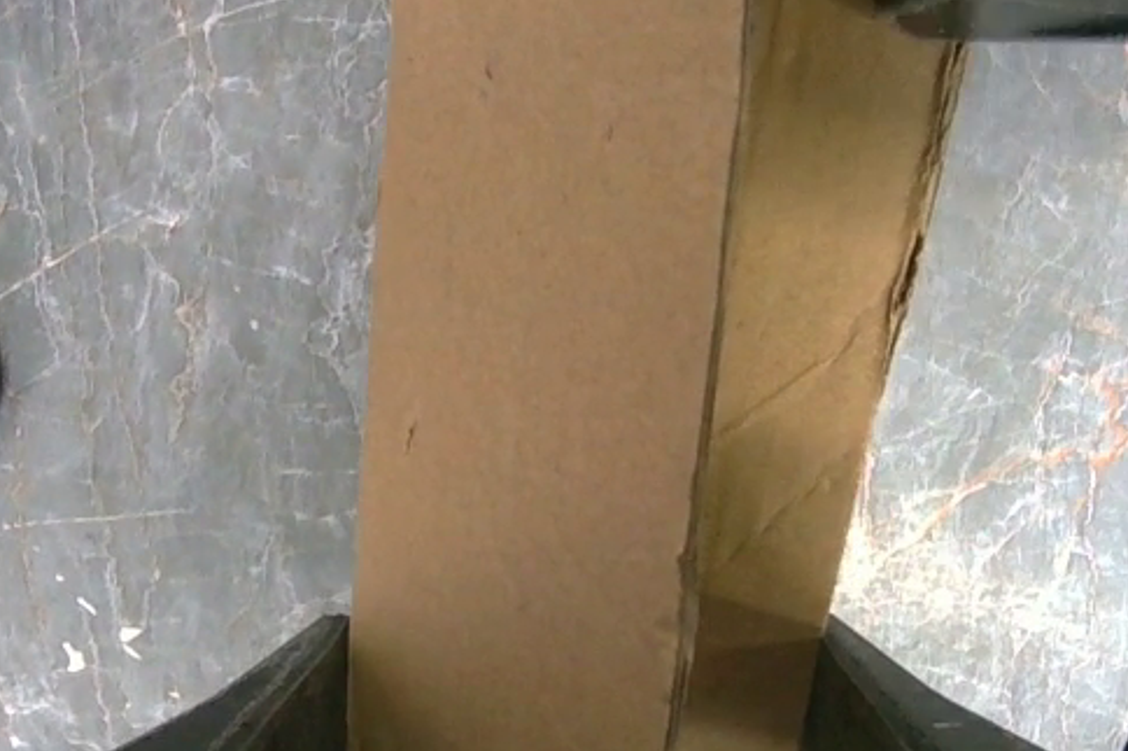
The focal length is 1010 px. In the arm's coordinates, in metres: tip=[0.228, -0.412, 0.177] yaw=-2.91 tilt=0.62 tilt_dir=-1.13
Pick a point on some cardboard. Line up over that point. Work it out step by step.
Cardboard: at (644, 255)
Going straight down, the gripper lands at: (576, 627)
Error right in the picture ≈ 0.013 m
Error up in the picture ≈ 0.055 m
Picture right, in the arm's axes = (cos(yaw), sin(yaw)) = (cos(-2.91), sin(-2.91)) = (-0.973, -0.230)
Picture up, in the arm's axes = (-sin(yaw), cos(yaw)) = (0.230, -0.973)
Move = error right * picture right + error up * picture up = 0.013 * (-0.973, -0.230) + 0.055 * (0.230, -0.973) = (0.000, -0.057) m
Goal = tip + move = (0.228, -0.412) + (0.000, -0.057) = (0.228, -0.469) m
Length of the move = sqrt(0.000^2 + (-0.057)^2) = 0.057 m
Lined up before the move (within 0.02 m)? 0.057 >= 0.02, so no
